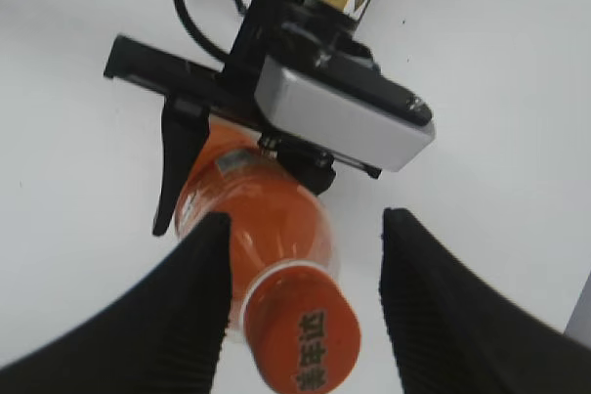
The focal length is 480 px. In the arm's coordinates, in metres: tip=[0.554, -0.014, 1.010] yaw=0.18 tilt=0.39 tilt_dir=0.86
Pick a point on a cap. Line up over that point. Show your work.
Cap: at (302, 329)
Where the gripper would land: (222, 148)
Offset right in the picture ≈ -0.005 m (measured parallel to the ground, though from here the point appears right of the landing spot)
Offset up in the picture ≈ -0.015 m
Picture right, in the arm's axes = (cos(yaw), sin(yaw)) = (cos(0.18), sin(0.18)) = (0.984, 0.179)
Picture up, in the arm's axes = (-sin(yaw), cos(yaw)) = (-0.179, 0.984)
Move = offset right * picture right + offset up * picture up = -0.005 * (0.984, 0.179) + (-0.015) * (-0.179, 0.984) = (-0.002, -0.016) m
Goal = tip + move = (0.554, -0.014) + (-0.002, -0.016) = (0.552, -0.030) m
Distance to move = sqrt((-0.002)^2 + (-0.016)^2) = 0.016 m
Lined up before the move (within 0.02 m)? 0.016 < 0.02, so yes
